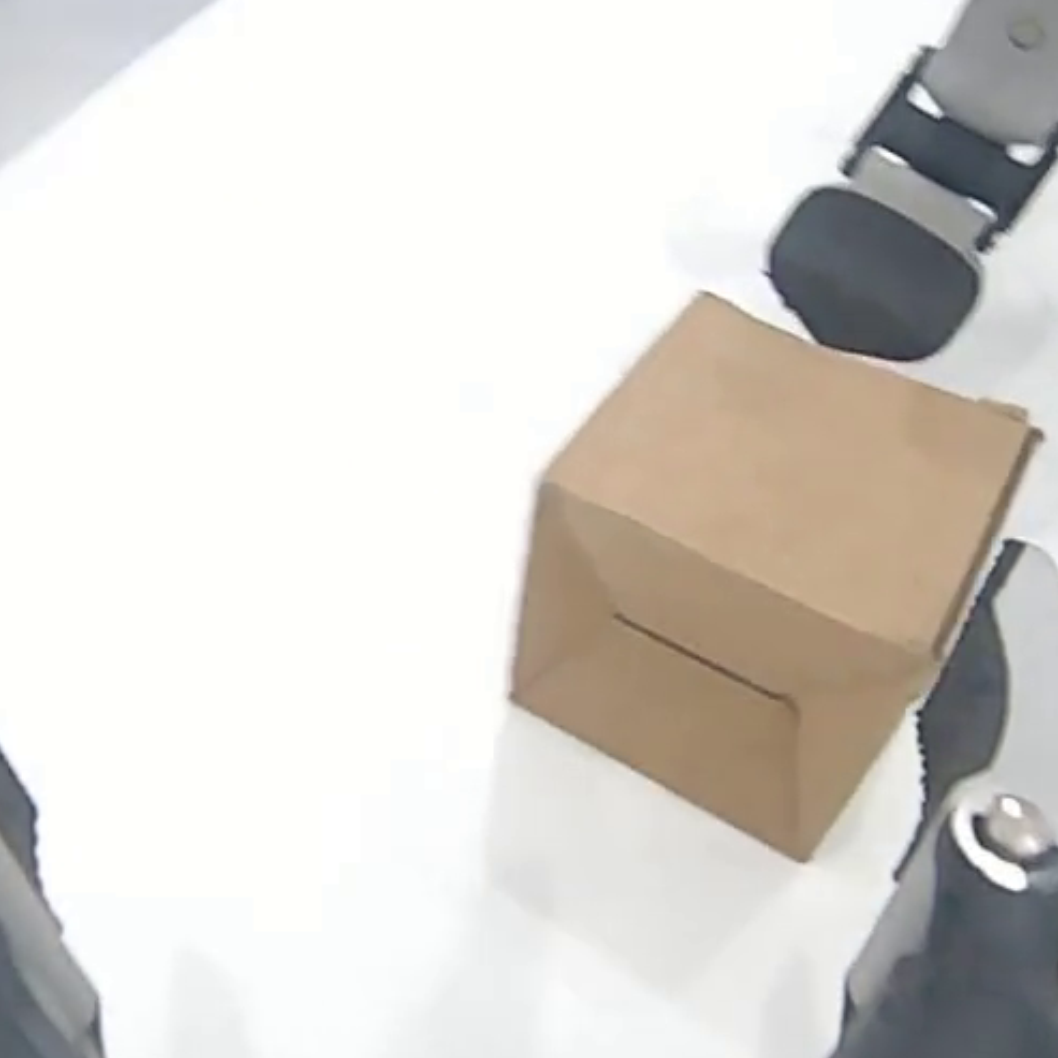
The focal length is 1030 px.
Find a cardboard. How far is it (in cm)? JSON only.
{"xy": [760, 544], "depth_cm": 19.9}
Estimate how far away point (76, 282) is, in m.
0.383
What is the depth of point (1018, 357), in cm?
37.1
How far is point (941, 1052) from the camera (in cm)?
6.9
